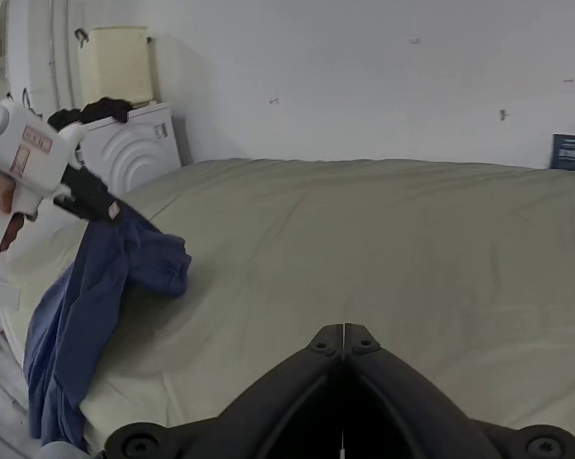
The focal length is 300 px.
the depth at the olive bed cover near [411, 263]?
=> roughly 47.8 centimeters
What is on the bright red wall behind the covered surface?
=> The wall is white rather than red, and it has a few small dark marks on it.
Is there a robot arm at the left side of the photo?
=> Yes, a white robot arm with a dark gripper reaches in from the left.
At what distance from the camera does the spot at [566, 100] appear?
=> roughly 66.9 centimeters
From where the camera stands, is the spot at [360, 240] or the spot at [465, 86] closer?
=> the spot at [360, 240]
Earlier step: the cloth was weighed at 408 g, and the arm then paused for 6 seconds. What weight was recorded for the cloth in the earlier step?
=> 408 g
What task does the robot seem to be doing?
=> It seems to be handling a piece of blue cloth, perhaps to lay it out or fold it on the covered surface.
